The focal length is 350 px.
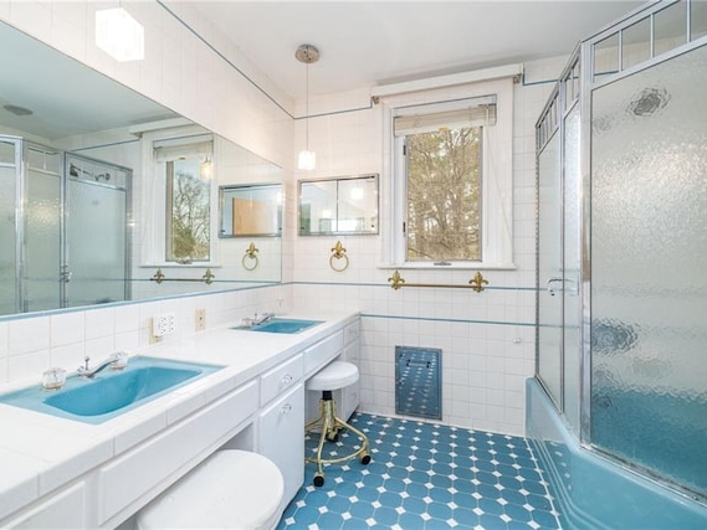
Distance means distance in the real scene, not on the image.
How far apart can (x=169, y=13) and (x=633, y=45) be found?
8.87ft

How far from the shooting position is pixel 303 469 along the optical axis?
71.4 inches

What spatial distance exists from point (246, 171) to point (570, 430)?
2.32m

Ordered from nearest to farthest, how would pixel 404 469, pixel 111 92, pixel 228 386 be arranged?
pixel 228 386
pixel 111 92
pixel 404 469

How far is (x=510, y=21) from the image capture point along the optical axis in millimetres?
2048

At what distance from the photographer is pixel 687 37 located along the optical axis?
1.27 metres

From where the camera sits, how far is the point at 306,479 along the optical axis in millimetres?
1881

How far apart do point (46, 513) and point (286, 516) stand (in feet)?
3.94

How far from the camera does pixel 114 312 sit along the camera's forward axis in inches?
55.4

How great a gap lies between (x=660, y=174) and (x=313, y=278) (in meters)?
2.19

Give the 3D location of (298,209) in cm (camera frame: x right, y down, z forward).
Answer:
(-47, -47, 294)

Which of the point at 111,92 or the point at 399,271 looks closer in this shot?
the point at 111,92

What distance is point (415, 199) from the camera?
9.11ft

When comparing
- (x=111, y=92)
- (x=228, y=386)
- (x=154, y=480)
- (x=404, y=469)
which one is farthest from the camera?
(x=404, y=469)

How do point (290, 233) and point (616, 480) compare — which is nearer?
point (616, 480)

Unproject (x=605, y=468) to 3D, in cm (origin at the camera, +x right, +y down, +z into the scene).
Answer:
(99, 80, 140)

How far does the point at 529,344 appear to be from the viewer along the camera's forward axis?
244 cm

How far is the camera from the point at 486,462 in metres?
2.10

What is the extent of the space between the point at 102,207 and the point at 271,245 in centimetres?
129

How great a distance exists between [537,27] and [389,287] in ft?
6.17

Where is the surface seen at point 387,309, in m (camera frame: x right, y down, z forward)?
(0.26, 0.35, 2.72)

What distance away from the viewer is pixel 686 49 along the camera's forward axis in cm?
127

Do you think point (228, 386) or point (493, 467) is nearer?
point (228, 386)
